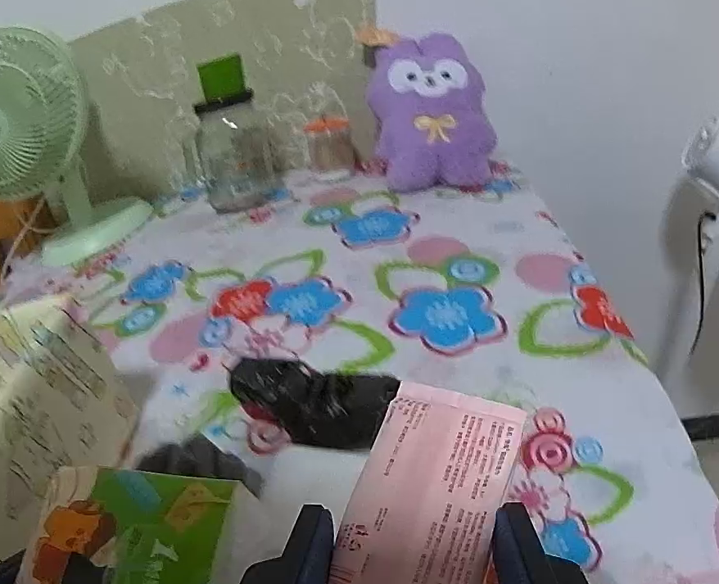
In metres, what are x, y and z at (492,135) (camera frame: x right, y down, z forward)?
(0.152, -0.192, 0.571)

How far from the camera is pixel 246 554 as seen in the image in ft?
0.372

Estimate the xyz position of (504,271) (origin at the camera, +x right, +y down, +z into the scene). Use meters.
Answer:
(0.116, -0.019, 0.399)

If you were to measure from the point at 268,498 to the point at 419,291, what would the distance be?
0.213 metres

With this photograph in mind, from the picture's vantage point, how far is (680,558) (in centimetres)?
17.0

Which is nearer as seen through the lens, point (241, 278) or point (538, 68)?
point (241, 278)

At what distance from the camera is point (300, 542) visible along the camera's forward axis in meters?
0.097

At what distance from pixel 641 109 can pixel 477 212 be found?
0.383 m

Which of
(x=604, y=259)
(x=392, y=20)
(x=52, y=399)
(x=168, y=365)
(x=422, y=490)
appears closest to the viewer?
(x=422, y=490)

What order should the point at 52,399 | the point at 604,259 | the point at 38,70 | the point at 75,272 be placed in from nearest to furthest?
the point at 52,399
the point at 38,70
the point at 75,272
the point at 604,259

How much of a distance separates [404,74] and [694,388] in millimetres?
898

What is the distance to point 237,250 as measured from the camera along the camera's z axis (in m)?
0.504

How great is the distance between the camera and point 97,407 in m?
0.258

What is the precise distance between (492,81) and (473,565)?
668 millimetres

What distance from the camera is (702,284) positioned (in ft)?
1.982

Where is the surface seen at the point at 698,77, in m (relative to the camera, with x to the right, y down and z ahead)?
(0.497, -0.362, 0.599)

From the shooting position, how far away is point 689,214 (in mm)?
717

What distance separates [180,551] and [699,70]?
847mm

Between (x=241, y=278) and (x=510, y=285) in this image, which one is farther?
(x=241, y=278)

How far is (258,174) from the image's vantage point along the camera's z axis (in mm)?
590

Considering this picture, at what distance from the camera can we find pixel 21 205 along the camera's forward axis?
2.253ft

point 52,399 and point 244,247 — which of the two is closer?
point 52,399

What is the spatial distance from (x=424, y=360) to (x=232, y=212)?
374 millimetres
